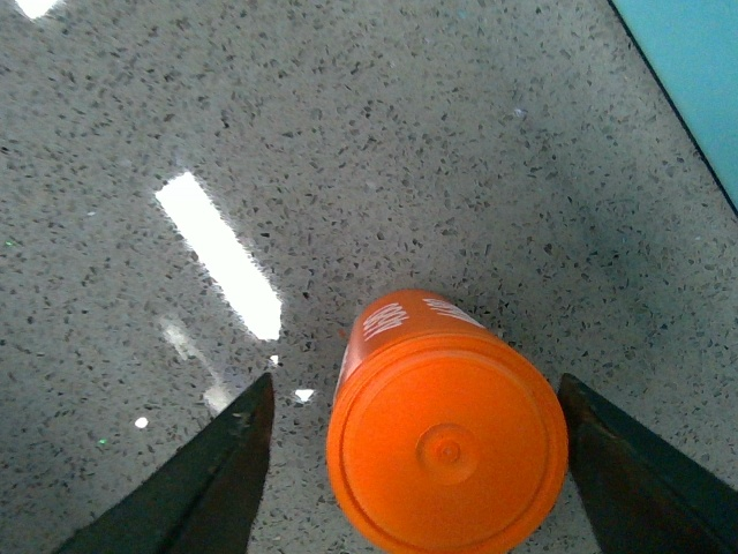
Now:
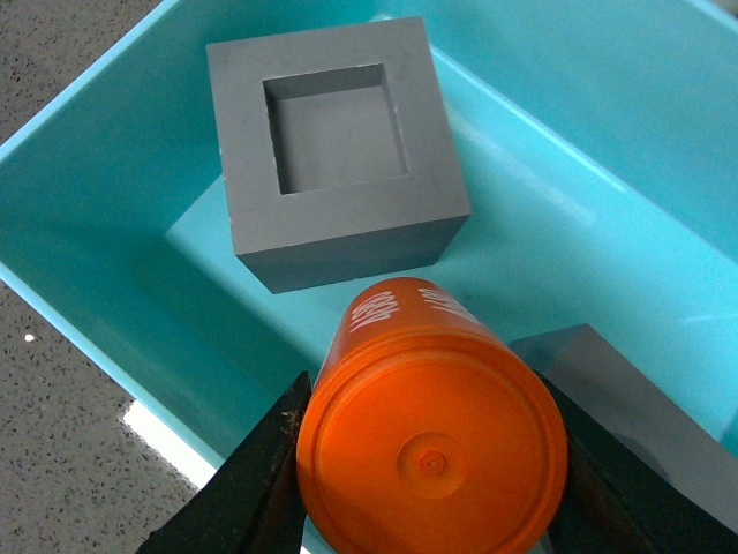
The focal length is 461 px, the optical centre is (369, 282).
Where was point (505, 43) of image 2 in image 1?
out of view
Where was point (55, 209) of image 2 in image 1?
out of view
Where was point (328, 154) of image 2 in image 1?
out of view
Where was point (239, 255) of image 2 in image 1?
out of view
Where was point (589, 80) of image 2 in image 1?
out of view
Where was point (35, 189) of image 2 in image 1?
out of view
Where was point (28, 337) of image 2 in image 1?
out of view
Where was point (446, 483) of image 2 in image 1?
moved
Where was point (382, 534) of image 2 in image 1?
moved
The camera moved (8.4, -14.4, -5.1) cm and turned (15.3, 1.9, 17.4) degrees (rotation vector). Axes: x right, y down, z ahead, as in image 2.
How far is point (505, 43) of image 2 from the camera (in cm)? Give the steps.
Same point in image 1: out of view, so can't triangulate
Depth: about 24.0 cm
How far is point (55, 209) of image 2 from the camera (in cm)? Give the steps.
Same point in image 1: out of view, so can't triangulate
Depth: about 17.5 cm
